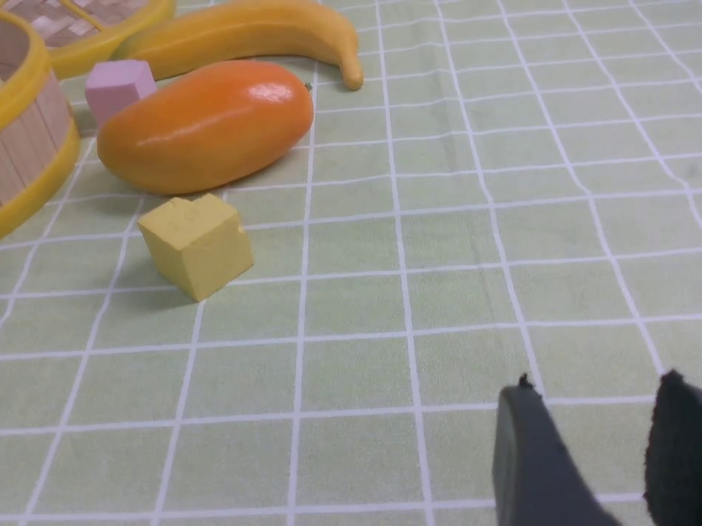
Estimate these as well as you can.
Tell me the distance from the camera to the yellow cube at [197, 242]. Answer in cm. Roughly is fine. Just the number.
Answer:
30
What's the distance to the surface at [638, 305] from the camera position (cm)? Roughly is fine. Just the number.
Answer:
30
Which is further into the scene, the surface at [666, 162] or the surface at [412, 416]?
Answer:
surface at [666, 162]
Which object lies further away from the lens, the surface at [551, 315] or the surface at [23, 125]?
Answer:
surface at [23, 125]
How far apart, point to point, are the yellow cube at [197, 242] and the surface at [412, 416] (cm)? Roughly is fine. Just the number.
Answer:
12
